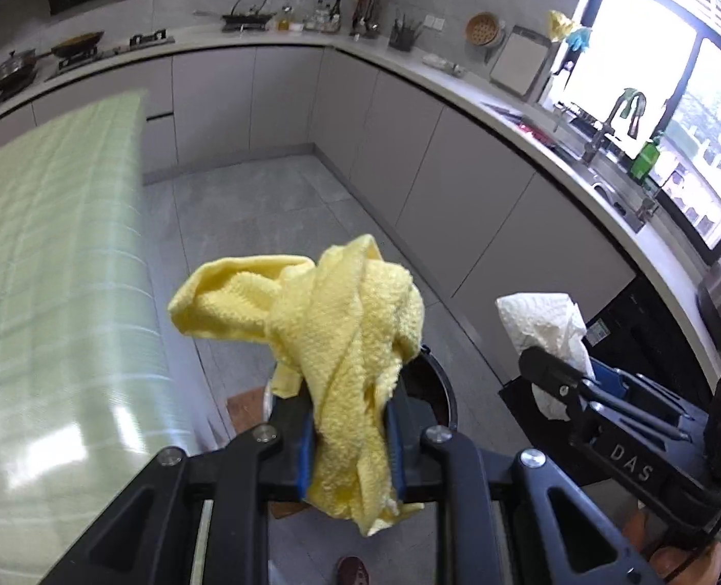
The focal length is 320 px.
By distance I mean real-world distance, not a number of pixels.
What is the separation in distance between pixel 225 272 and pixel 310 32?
2.12m

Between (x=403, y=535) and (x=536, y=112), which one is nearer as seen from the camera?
(x=403, y=535)

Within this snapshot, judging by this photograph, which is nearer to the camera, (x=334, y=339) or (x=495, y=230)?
(x=334, y=339)

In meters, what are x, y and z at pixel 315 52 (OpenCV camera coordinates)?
(-0.233, -1.328, 1.344)

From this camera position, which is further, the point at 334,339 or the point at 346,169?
the point at 346,169

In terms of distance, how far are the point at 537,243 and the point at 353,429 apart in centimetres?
101.5

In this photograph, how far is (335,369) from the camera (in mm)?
87

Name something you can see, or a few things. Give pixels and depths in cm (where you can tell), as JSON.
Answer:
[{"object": "crumpled yellow cloth", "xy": [339, 325], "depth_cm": 9.3}, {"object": "green checked table", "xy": [37, 274]}]

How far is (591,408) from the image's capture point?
8.9 centimetres

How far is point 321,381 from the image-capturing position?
87mm

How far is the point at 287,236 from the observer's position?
1.45m

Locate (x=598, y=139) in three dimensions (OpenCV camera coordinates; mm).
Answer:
(955, -609, 867)

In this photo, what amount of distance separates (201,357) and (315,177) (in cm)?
125.9

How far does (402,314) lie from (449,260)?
4.024 feet

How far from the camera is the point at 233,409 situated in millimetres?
532

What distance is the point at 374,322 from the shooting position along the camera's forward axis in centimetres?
9.6

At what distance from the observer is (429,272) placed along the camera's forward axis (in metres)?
1.41

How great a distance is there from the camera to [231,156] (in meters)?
1.66
